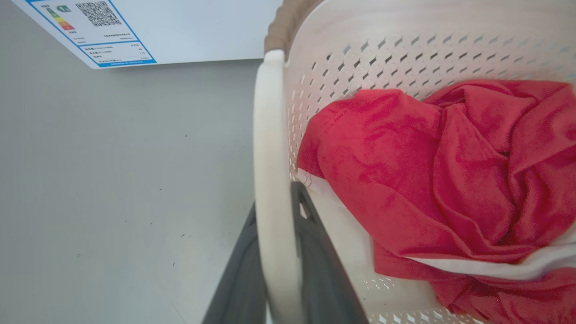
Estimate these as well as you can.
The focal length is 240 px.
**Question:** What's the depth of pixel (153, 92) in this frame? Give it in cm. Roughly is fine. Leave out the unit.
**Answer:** 27

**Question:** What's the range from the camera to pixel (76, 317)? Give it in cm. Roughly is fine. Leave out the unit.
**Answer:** 22

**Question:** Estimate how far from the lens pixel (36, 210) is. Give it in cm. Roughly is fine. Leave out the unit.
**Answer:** 24

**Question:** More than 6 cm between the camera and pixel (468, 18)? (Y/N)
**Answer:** Y

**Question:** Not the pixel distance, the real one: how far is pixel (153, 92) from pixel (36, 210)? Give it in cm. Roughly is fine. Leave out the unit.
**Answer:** 18

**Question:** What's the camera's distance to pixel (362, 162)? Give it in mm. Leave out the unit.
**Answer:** 214

